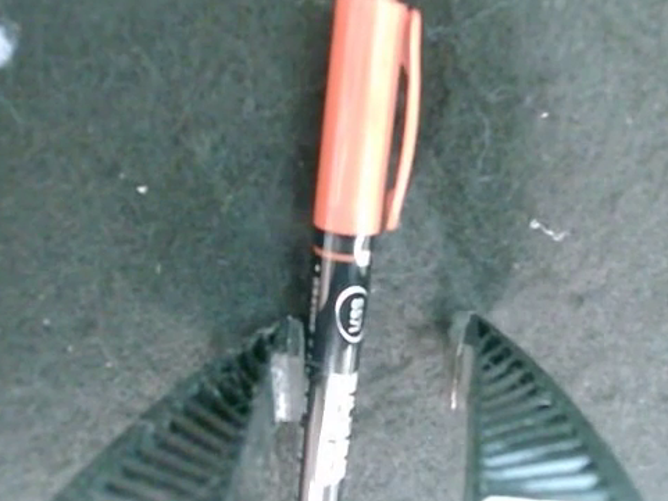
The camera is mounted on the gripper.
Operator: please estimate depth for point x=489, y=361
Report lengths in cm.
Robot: Close to 11.1 cm.
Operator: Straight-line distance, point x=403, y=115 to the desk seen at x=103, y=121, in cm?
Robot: Around 5.5 cm, point to point.
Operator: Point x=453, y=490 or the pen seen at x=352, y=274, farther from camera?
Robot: That would be point x=453, y=490.
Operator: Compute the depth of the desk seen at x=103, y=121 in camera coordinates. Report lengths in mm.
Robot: Its depth is about 112 mm.
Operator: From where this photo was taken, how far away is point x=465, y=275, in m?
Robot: Maybe 0.131 m.
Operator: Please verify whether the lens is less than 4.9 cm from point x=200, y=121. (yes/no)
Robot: No.
